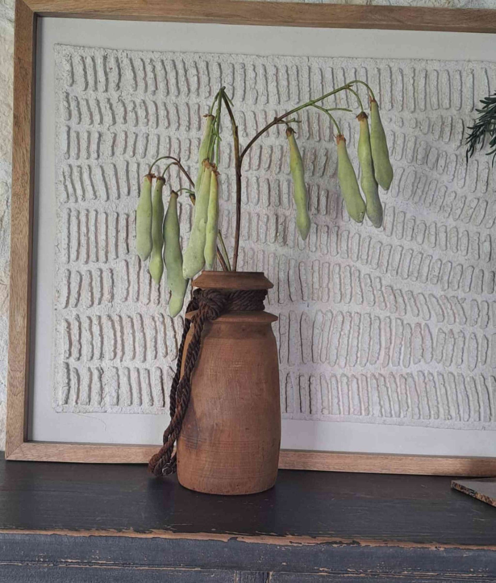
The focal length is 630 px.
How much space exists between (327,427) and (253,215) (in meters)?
0.29

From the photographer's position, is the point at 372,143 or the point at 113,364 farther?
the point at 113,364

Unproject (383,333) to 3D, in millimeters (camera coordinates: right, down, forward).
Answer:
(173, 54, 807)

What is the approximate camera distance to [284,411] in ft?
2.64

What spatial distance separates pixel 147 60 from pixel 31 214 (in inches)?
9.7

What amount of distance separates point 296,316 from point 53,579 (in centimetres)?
41

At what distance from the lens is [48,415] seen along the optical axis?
810 mm

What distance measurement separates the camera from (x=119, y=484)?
2.32 feet

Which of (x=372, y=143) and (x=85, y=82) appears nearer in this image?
(x=372, y=143)

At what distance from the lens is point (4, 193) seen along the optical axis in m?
0.82

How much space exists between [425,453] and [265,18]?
588 mm

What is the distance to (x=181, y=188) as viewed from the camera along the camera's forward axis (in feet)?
2.58

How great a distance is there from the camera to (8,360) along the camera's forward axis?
808mm

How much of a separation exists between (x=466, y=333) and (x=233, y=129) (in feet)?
1.28

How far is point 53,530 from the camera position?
560 mm

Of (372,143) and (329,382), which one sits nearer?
(372,143)

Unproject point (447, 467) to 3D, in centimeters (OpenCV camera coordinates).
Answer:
(25, 22, 78)

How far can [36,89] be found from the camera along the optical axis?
82cm

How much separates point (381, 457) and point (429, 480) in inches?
2.4

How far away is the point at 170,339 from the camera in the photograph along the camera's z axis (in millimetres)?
811

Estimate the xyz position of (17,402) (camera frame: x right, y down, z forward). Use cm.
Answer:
(-29, 14, 80)
